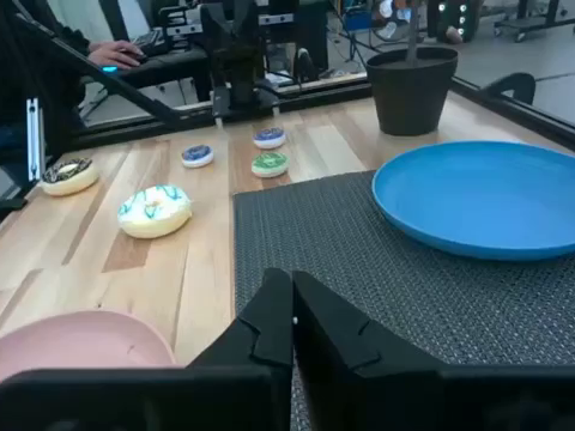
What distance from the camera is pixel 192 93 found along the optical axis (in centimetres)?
120.4

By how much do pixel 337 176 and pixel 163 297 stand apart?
10.37 inches

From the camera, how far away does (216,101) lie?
746 millimetres

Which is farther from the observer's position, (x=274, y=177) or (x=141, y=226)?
(x=274, y=177)

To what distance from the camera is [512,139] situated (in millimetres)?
535

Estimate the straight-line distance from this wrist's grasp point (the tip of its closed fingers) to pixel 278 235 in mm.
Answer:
294

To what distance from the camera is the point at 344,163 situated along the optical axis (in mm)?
528

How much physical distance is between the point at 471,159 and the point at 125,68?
1.011 m

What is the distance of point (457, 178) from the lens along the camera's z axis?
0.448 meters

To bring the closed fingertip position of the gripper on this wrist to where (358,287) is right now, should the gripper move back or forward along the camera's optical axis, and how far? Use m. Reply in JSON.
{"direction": "forward", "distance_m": 0.217}

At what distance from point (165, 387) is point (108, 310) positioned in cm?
29.5

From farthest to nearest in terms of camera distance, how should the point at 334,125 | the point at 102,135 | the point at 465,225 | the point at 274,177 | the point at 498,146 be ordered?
the point at 102,135 → the point at 334,125 → the point at 274,177 → the point at 498,146 → the point at 465,225

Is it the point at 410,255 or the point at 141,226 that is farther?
the point at 141,226

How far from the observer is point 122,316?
290mm

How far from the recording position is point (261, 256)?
0.374 meters

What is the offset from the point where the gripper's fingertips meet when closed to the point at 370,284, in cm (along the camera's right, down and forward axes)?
(6.7, 3.7, 21.8)

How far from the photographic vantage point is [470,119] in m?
0.611

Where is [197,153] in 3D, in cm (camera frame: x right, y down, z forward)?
(-13.7, -9.3, 58.1)

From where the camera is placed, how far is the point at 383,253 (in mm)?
361

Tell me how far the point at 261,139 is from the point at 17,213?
36.9 cm

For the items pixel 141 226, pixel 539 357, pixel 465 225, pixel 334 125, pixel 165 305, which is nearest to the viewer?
pixel 539 357

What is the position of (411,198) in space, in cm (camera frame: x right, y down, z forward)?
(12.8, -1.8, 42.3)

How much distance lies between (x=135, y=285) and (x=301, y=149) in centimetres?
32.6

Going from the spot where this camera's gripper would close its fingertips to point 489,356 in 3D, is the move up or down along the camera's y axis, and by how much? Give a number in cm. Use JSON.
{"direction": "down", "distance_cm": 7.1}

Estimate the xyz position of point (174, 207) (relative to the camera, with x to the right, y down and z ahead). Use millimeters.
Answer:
(-124, -8, 418)

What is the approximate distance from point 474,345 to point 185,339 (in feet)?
0.673

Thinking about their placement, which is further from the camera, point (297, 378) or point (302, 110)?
point (302, 110)
